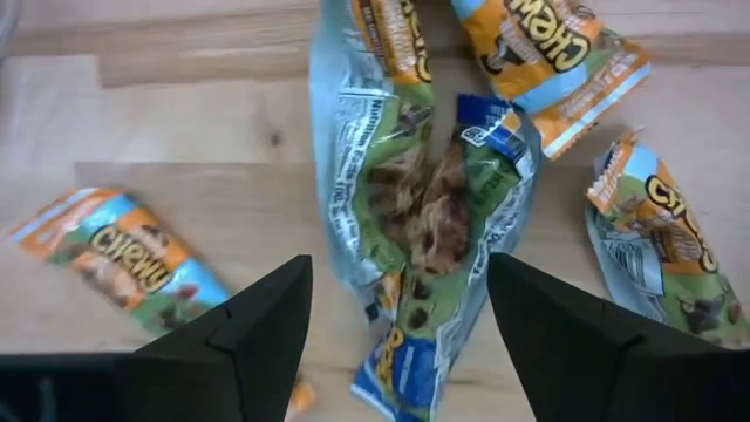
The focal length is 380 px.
Q: To centre the orange bar near (550, 53) in the photo, should the orange bar near (550, 53) be slid right or left, as seen from the camera?
A: left
Q: In image coordinates where x increases rightward, what sign, positive or negative, does the horizontal displacement from the orange bar near (550, 53) to the green-wrapped granola bar near (413, 199) have?
A: negative
